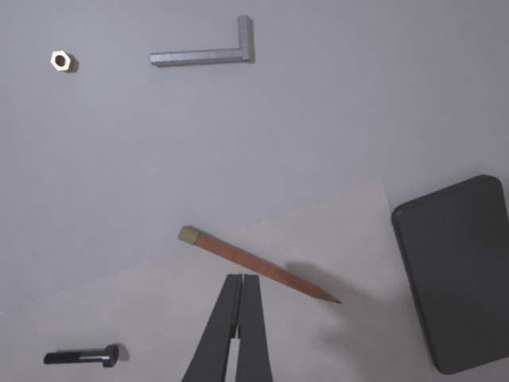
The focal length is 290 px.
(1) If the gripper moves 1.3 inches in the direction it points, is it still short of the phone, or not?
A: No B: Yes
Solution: B
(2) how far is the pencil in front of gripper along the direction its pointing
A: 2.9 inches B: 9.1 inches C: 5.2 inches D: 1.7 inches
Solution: D
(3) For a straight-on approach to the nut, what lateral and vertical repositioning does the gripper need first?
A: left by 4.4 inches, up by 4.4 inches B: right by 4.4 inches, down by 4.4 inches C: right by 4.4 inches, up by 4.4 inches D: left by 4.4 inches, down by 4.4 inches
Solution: A
